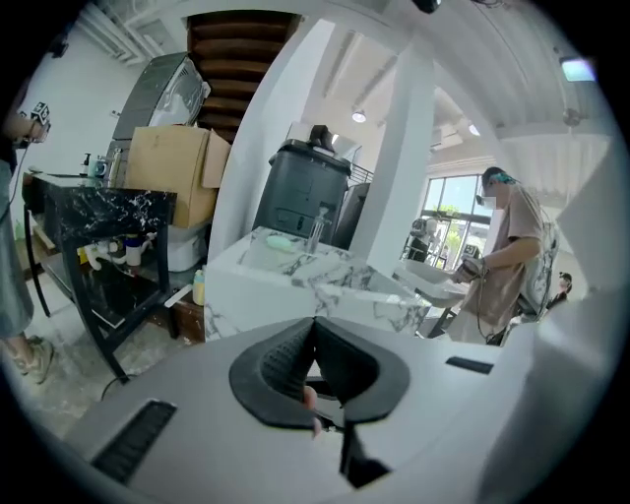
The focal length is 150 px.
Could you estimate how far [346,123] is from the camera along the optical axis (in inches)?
178.02

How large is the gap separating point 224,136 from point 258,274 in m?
2.73

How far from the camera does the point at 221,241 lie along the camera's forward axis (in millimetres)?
778

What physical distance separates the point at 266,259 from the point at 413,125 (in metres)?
1.01

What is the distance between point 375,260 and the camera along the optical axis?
72.2 centimetres

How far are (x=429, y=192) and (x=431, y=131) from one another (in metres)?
6.94

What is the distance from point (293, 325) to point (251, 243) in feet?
0.90

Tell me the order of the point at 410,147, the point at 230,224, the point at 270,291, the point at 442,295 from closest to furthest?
the point at 270,291
the point at 442,295
the point at 410,147
the point at 230,224

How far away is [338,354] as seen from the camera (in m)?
0.08

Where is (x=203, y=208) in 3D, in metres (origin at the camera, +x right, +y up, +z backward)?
(-0.568, 0.208, -0.653)

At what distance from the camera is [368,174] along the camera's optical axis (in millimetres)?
5775

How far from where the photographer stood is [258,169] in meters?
1.02

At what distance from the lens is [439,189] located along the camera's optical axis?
4.96m

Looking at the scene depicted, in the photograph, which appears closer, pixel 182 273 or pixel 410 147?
pixel 410 147

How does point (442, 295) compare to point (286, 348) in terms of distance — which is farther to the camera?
point (442, 295)

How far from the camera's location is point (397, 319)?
24.9 cm

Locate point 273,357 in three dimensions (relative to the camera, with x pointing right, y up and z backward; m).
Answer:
(-0.020, -0.057, -0.065)

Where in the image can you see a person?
(507, 257)
